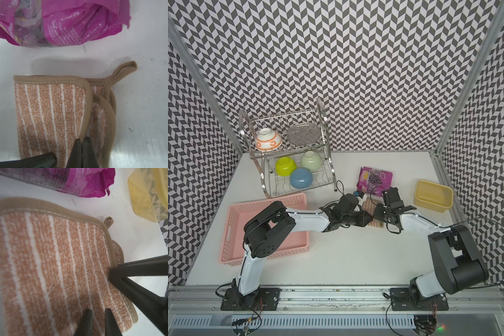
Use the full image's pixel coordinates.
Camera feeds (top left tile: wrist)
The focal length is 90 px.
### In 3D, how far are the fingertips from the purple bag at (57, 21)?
104 mm

